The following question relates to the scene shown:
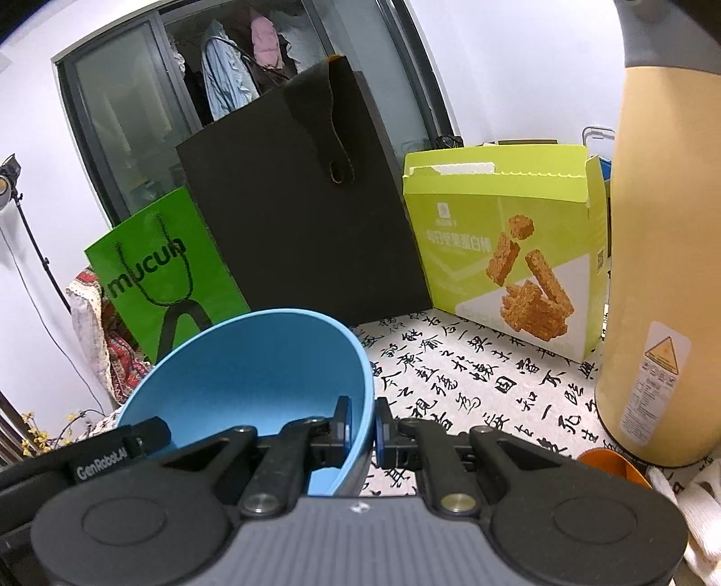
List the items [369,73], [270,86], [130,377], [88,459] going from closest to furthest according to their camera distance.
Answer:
[88,459], [130,377], [369,73], [270,86]

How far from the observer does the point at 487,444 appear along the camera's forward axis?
0.08 meters

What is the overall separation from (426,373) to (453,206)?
17.7 cm

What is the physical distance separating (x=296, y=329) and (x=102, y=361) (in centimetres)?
89.6

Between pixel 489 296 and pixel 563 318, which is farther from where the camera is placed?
pixel 489 296

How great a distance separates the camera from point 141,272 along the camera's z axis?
0.39 metres

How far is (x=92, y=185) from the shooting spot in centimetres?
127.7

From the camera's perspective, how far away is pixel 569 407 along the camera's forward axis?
0.801 ft

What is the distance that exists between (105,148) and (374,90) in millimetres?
1814

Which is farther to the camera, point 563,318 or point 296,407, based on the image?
point 563,318

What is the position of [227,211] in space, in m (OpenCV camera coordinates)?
(-0.179, -0.152, 0.406)

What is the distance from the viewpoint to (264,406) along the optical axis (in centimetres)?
19.8

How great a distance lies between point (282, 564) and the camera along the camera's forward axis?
41 mm

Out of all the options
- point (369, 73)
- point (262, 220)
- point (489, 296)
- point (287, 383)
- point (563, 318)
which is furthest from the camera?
point (369, 73)

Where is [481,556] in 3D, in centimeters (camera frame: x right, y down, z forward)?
(1.9, 3.7, 4.2)

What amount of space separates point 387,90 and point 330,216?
2.26 m

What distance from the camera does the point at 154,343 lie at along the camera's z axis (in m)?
0.43

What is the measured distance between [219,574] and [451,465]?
55 mm

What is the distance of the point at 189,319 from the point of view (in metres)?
0.45

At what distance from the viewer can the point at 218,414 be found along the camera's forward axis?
0.19 meters

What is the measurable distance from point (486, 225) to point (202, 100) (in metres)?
2.65

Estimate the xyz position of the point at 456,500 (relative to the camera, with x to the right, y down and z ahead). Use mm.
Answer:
(18, 34, 57)

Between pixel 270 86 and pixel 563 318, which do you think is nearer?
pixel 563 318
